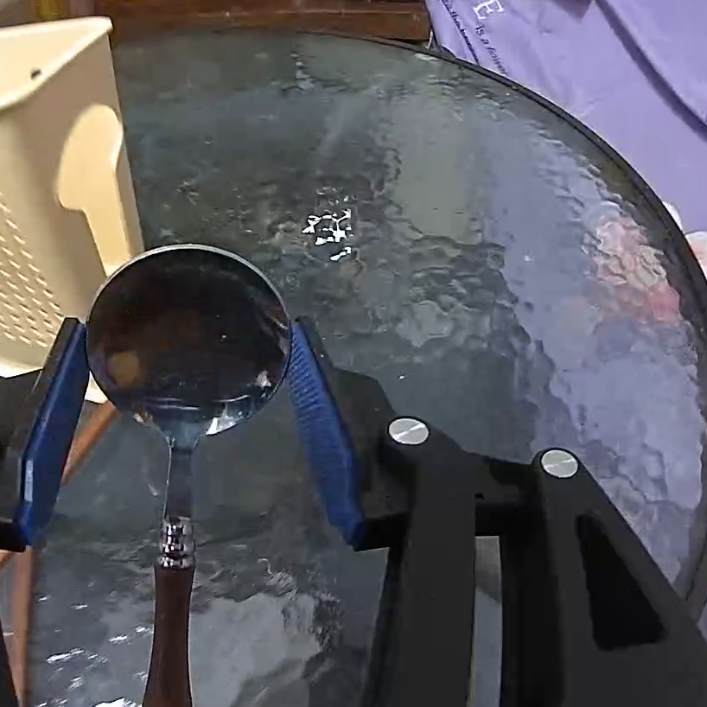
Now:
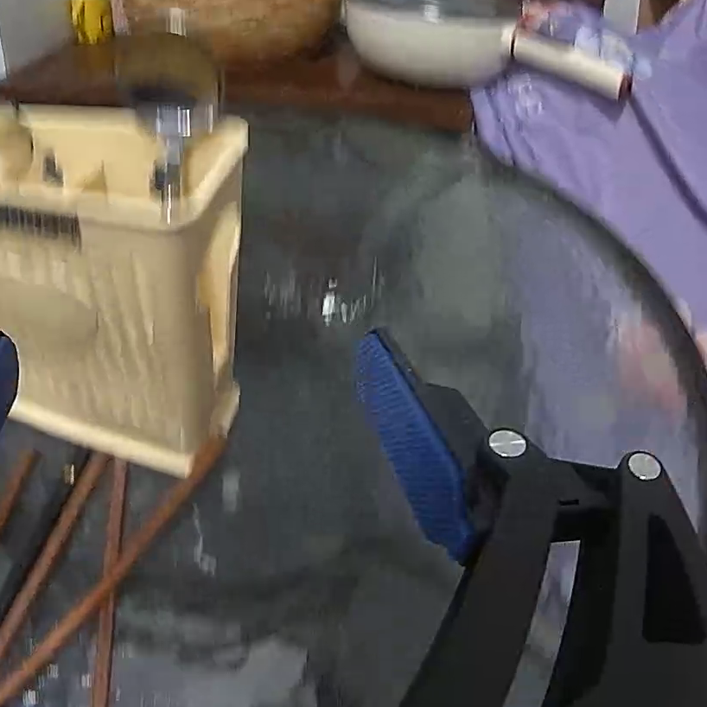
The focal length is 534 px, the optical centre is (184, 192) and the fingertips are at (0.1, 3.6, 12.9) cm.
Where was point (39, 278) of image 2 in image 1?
out of view
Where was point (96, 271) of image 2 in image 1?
out of view
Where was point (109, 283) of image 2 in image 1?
out of view
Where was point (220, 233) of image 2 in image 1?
[85, 124]
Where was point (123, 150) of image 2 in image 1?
out of view
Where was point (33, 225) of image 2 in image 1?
out of view
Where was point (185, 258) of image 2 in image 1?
[23, 140]
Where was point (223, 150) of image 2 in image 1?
[84, 36]
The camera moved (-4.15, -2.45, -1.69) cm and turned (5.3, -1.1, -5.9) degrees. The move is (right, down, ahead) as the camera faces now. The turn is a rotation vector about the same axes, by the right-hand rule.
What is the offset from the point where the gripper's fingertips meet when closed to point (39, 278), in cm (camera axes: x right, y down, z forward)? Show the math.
Match in image 1: out of view, so can't triangulate
Depth by eye ≈ 19.9 cm
Right of the camera ≈ -5.6 cm
Down from the camera ≈ 3.3 cm
From the fingertips = (right, down, depth) − fingertips = (-5.6, 3.3, 19.9) − (0.1, 3.6, 12.9) = (-5.7, -0.3, 7.0) cm
Would the fingertips close on that exact spot? no
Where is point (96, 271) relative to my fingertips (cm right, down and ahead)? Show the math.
Match in image 1: out of view, so can't triangulate
Depth by eye ≈ 18.4 cm
Right of the camera = (x − centre x) × depth ÷ focal length = (96 − 184) × 18.4 ÷ 534 = -3.0 cm
Down from the camera = (y − centre y) × depth ÷ focal length = (271 − 192) × 18.4 ÷ 534 = 2.7 cm
From the fingertips = (right, down, depth) − fingertips = (-3.0, 2.7, 18.4) − (0.1, 3.6, 12.9) = (-3.1, -0.9, 5.5) cm
Would the fingertips close on that exact spot? no
